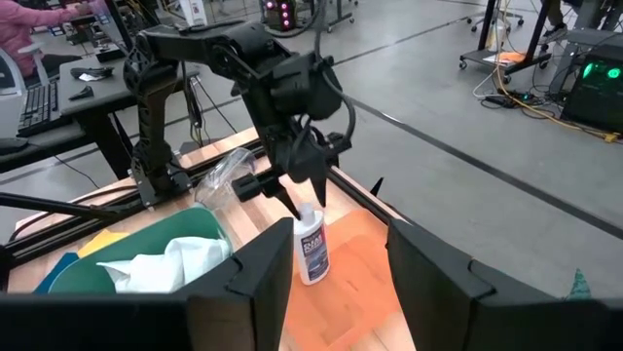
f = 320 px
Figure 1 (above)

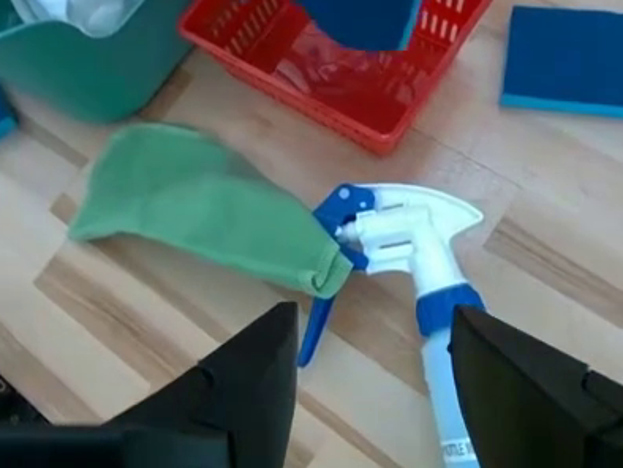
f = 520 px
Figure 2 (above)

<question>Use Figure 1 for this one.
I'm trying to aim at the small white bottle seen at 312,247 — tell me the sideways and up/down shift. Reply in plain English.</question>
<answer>To aim the arm at the small white bottle seen at 312,247, jog it 10 mm left and 238 mm down.</answer>
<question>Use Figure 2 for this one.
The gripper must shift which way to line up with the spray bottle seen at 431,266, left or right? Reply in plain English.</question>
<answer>Aligning the TCP with the spray bottle seen at 431,266 requires a shift to the right.</answer>
